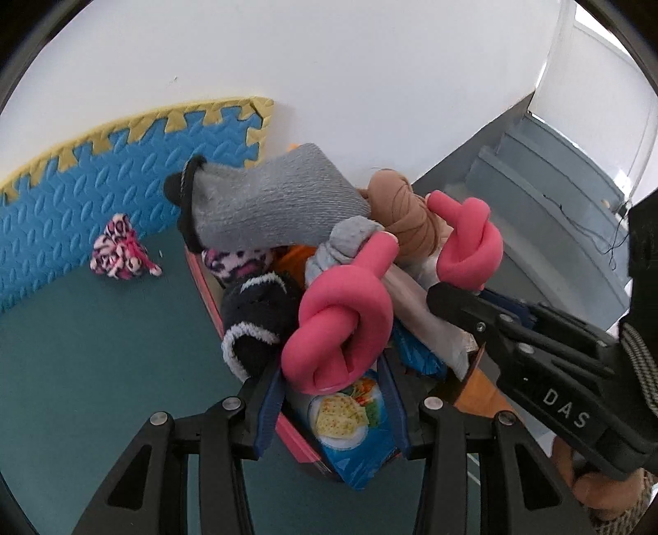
Question: The pink knot at (341, 325) and the red box at (205, 288): distance? [cm]
Answer: 10.7

Question: Pixel (320, 475) and pixel (260, 487): distance? [cm]
Answer: 4.2

Question: Pixel (362, 429) and pixel (490, 112): distance? [cm]
Answer: 102.4

Question: Pixel (207, 266) and pixel (290, 361): distance? [cm]
Answer: 8.7

Question: What's the depth of pixel (290, 361) in this frame? [cm]
Answer: 9.3

Question: Does the red box at (205, 288) lie farther from the camera than the pink knot at (341, 325)? Answer yes or no.
Answer: Yes

Question: If I'm looking through this camera, how far away is pixel (490, 112)? [cm]
Answer: 61.4

Question: From where this photo was taken, how far away is pixel (488, 456)? [cm]
Answer: 5.4

